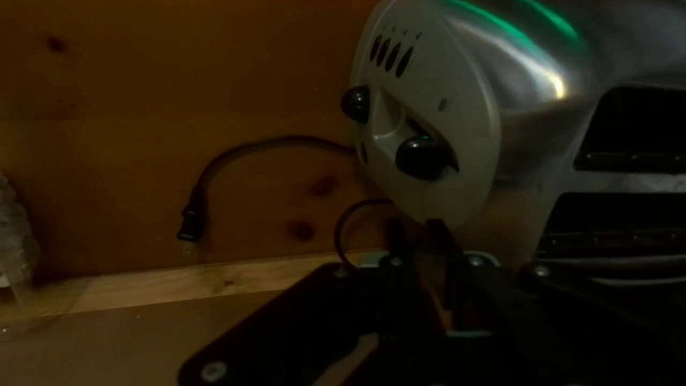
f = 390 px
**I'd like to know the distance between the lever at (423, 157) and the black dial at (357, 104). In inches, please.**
3.3 in.

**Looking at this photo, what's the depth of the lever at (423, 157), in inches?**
7.0 in.

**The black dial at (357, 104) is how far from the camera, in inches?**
9.8 in.

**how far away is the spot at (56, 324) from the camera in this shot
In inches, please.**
12.6 in.

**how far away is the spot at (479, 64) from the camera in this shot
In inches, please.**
6.7 in.

